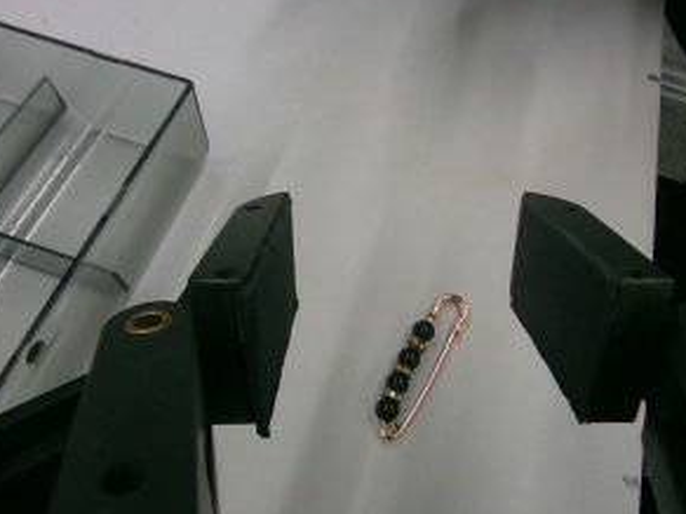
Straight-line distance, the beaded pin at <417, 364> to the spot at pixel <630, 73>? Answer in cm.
18.2 centimeters.
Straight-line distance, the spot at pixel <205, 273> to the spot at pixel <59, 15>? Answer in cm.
22.5 centimeters.
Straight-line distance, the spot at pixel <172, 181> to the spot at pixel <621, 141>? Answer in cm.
18.8 centimeters.
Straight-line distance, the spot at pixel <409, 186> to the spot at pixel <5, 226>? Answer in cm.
15.0 centimeters.
